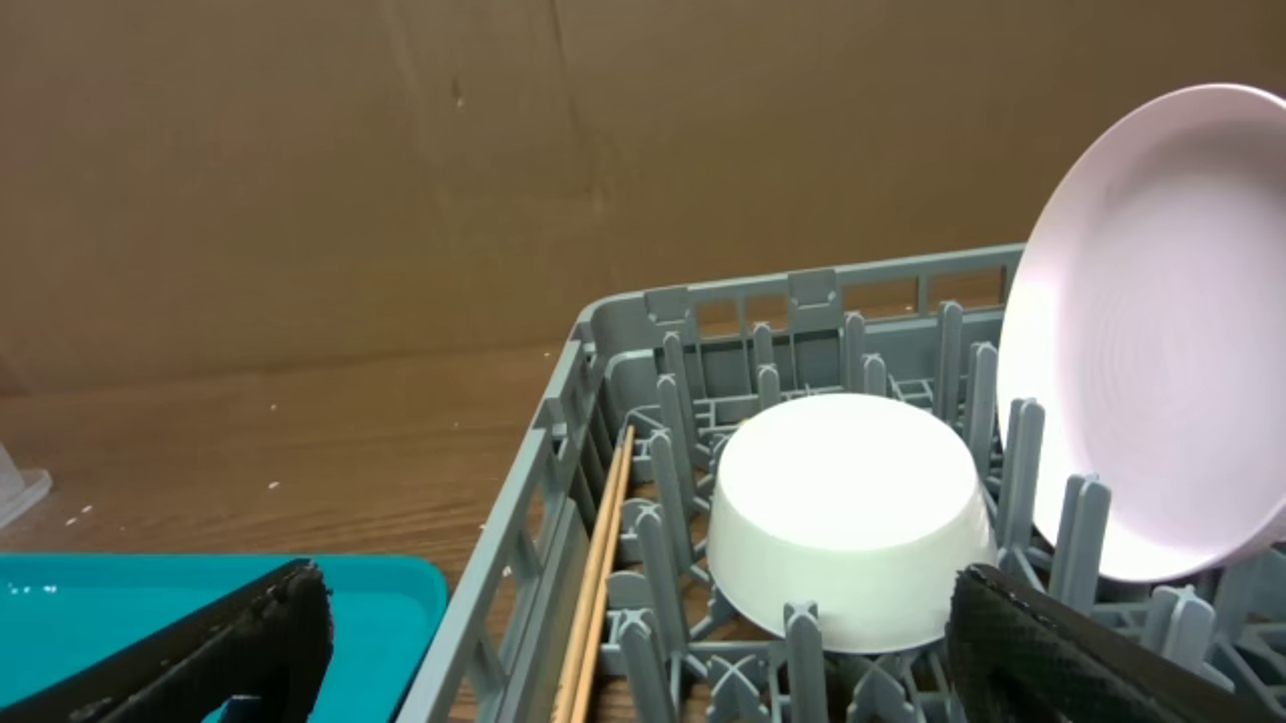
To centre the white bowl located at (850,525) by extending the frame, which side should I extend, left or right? right
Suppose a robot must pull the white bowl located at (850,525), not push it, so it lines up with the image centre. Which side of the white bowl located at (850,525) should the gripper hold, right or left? left
